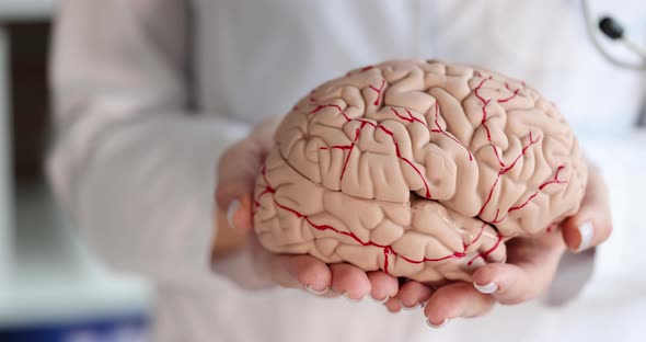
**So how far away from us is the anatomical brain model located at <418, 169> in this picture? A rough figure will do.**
The depth is 61 cm.

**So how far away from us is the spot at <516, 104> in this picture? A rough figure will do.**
The depth is 63 cm.

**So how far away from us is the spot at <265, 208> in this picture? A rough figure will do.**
The depth is 64 cm.

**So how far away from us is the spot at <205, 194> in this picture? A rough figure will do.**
The depth is 81 cm.

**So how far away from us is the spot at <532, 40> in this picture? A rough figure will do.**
The depth is 78 cm.

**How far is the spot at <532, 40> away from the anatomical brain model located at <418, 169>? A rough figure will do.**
My estimate is 20 cm.

